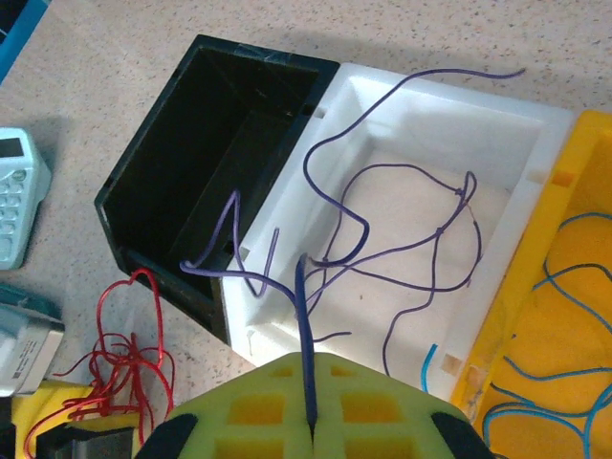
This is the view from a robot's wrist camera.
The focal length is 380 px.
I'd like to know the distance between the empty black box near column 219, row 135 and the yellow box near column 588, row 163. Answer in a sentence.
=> From the empty black box near column 219, row 135 to the yellow box near column 588, row 163 it is 24.8 cm.
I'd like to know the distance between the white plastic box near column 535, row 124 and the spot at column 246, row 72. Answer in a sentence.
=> From the white plastic box near column 535, row 124 to the spot at column 246, row 72 it is 18.6 cm.
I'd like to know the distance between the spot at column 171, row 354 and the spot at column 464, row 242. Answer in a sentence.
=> From the spot at column 171, row 354 to the spot at column 464, row 242 it is 22.6 cm.
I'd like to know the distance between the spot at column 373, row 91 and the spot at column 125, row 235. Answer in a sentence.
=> From the spot at column 373, row 91 to the spot at column 125, row 235 it is 19.7 cm.
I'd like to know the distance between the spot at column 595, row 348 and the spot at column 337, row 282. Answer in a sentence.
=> From the spot at column 595, row 348 to the spot at column 337, row 282 it is 14.7 cm.
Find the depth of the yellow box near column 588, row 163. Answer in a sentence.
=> The yellow box near column 588, row 163 sits 16.9 cm from the camera.
